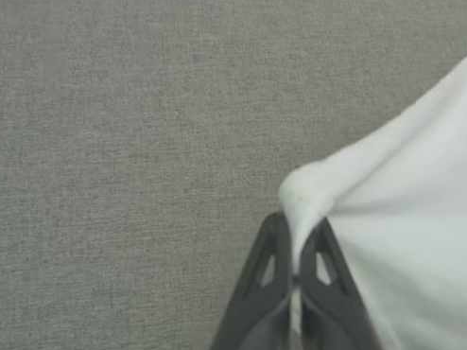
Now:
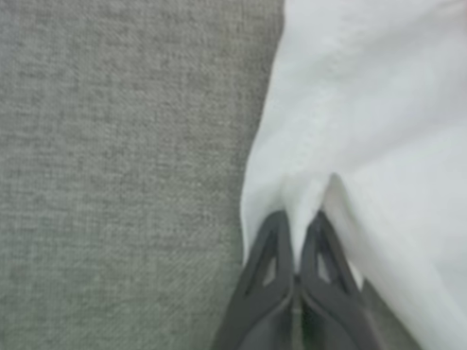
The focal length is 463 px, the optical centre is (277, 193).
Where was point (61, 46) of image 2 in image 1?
out of view
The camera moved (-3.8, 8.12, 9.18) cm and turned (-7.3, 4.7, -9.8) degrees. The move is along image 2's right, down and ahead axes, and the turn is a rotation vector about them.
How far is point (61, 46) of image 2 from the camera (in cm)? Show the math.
Same point in image 1: out of view, so can't triangulate
Depth by eye ~ 9.9 cm
